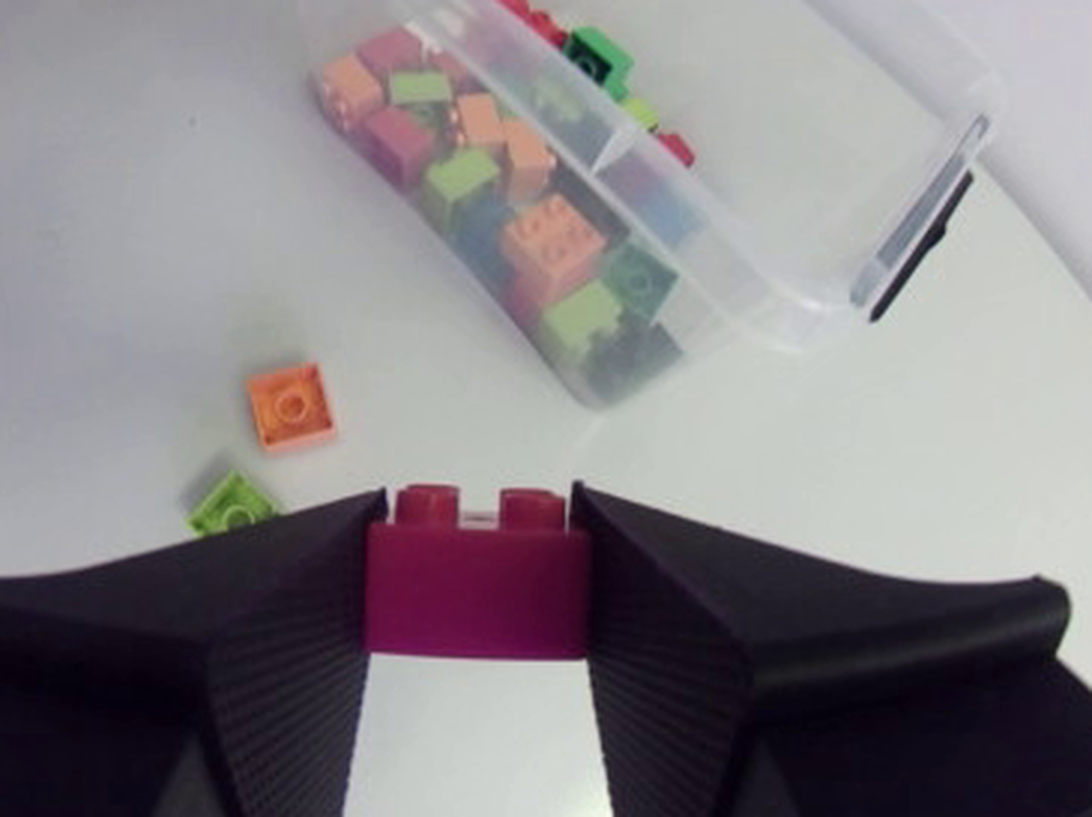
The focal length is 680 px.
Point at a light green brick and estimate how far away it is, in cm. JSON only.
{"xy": [231, 498], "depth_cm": 26.6}
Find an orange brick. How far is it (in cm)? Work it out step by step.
Pixel: (291, 399)
Endpoints: (280, 369), (298, 445)
Size in the image = sqrt((298 - 280)^2 + (445 - 369)^2) = 78 px
Physical size: about 3.3 cm
Depth = focal length * physical size / size in the image = 680 * 3.3 / 78 = 28.8 cm
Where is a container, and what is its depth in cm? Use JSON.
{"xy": [872, 79], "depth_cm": 24.8}
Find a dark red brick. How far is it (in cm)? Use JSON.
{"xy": [477, 570], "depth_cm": 9.0}
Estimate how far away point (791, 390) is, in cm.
33.3
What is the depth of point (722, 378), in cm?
33.1
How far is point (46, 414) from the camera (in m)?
0.274
